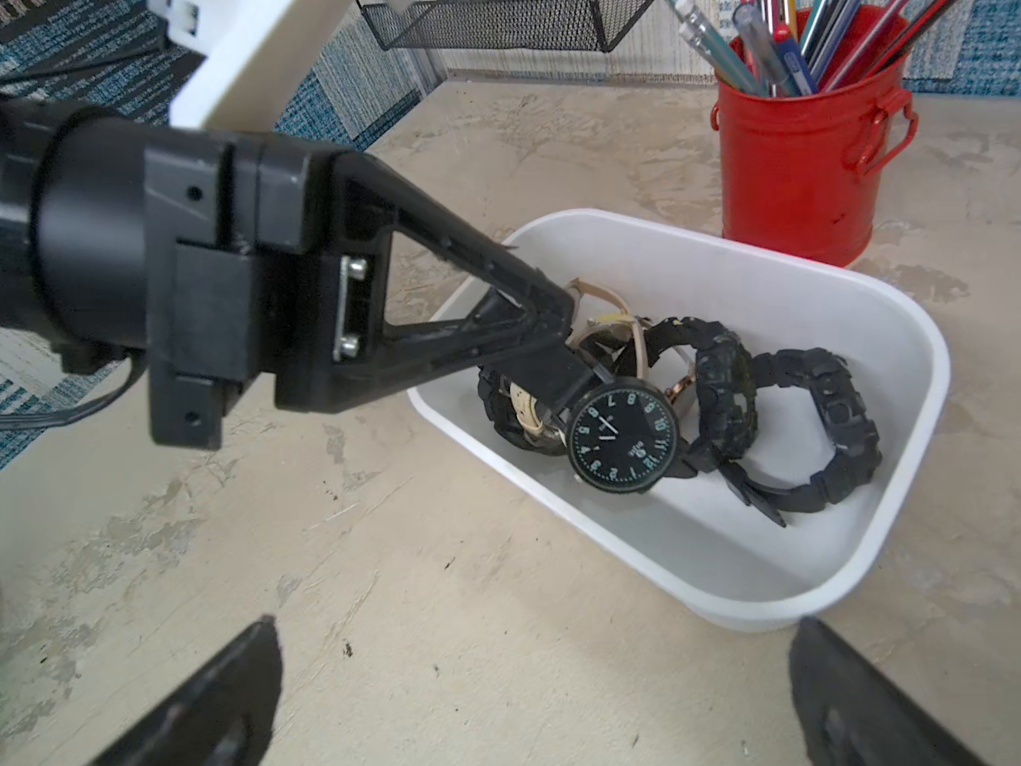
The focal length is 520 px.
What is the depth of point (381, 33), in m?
0.616
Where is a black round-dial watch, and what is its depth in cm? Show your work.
Pixel: (619, 439)
Edge pixels: (571, 464), (674, 412)
Size in the image = sqrt((674 - 571)^2 + (464 - 412)^2) = 115 px
Physical size: about 4.4 cm
Distance = focal length * physical size / size in the image = 520 * 4.4 / 115 = 19.9 cm
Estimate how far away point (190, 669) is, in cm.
30.5
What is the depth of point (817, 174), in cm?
28.7
